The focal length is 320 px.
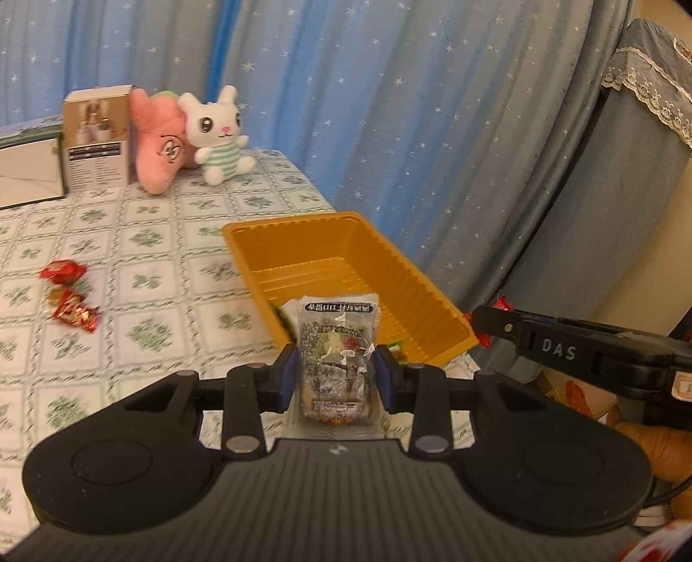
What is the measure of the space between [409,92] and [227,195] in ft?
1.932

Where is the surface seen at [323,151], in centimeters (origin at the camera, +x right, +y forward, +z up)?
(-4.2, 91.2, 36.1)

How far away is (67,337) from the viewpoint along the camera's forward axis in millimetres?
264

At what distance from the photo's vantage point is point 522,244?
3.802 feet

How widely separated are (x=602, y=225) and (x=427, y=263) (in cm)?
72.4

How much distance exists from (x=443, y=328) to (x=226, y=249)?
0.316m

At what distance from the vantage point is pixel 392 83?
2.567 feet

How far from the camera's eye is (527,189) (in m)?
1.042

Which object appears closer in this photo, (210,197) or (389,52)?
(210,197)

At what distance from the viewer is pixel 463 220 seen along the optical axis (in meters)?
1.145

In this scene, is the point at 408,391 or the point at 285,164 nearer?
the point at 408,391

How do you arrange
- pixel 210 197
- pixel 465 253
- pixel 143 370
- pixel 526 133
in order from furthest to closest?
pixel 465 253
pixel 526 133
pixel 210 197
pixel 143 370

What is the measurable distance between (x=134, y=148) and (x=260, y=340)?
46.6cm

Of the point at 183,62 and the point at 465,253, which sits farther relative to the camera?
the point at 465,253

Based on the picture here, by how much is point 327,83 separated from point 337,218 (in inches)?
20.63

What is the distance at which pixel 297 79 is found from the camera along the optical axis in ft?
2.421

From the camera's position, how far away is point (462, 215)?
114.0cm

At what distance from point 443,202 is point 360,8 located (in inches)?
29.34

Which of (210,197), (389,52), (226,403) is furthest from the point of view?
(389,52)

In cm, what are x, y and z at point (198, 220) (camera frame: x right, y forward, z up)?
(-22.5, 48.3, 8.6)

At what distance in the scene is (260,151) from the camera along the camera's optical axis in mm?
778

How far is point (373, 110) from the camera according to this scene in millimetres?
844

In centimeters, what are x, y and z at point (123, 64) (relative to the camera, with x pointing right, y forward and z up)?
(-55.5, 56.3, 54.0)
